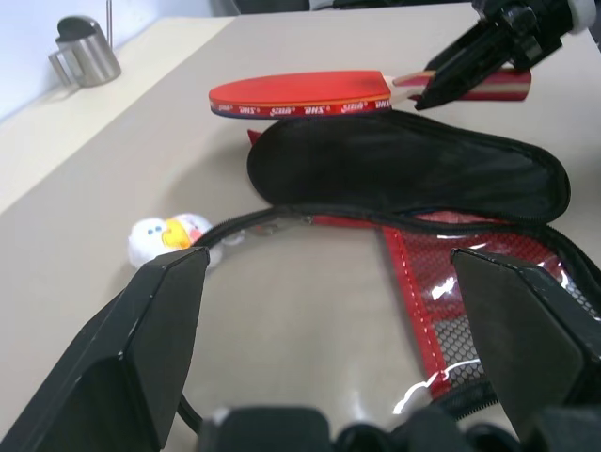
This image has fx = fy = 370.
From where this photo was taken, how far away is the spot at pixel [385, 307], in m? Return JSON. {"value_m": 0.251}
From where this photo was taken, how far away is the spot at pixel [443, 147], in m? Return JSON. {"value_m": 0.361}
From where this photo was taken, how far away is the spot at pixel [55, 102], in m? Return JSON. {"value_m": 0.653}
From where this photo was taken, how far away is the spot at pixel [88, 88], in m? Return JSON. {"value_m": 0.679}
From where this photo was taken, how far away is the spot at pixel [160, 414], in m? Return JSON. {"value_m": 0.068}
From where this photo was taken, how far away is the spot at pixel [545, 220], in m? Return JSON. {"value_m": 0.278}
